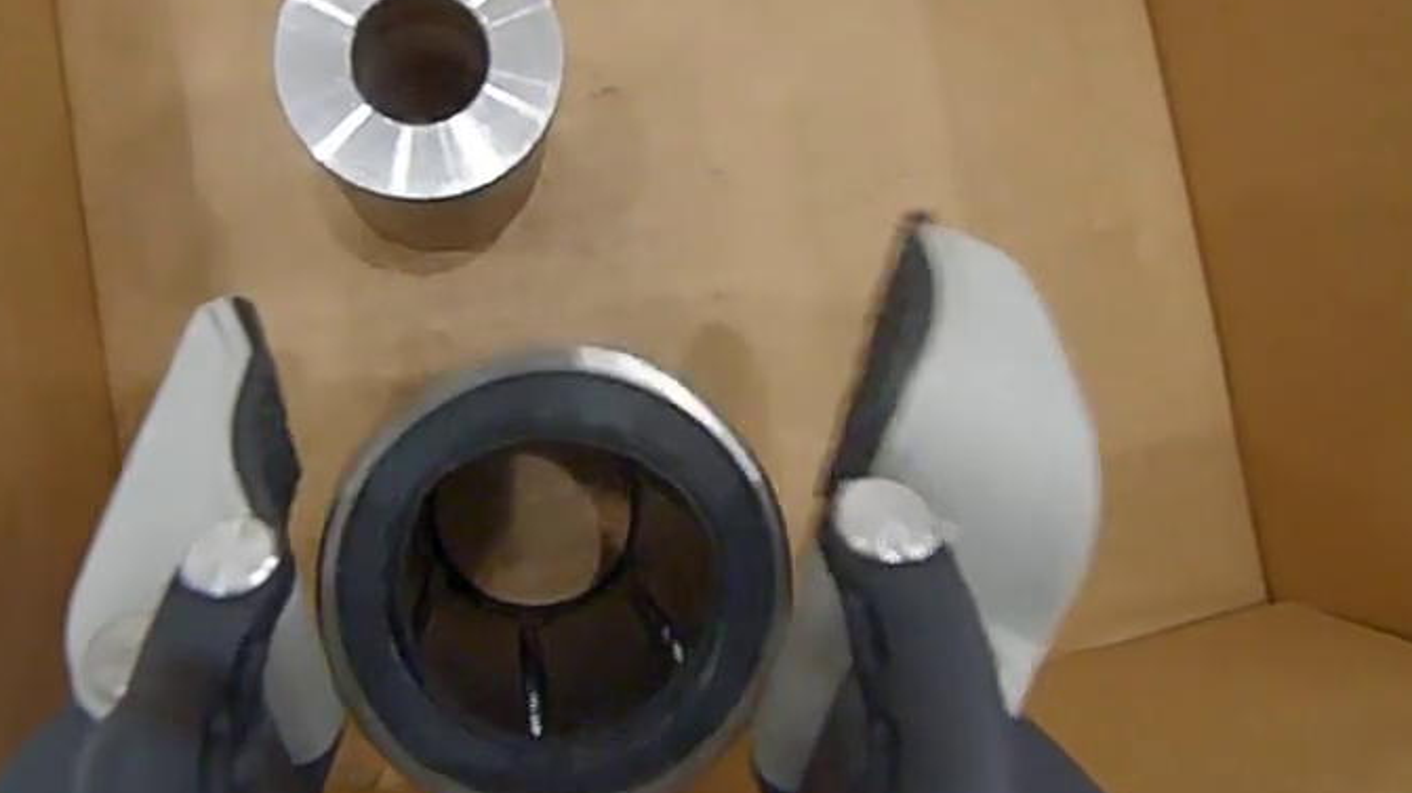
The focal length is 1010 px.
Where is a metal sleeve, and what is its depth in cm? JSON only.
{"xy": [421, 74], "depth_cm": 14.1}
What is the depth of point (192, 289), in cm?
17.2
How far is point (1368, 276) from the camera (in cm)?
15.1
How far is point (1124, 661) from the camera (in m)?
0.171
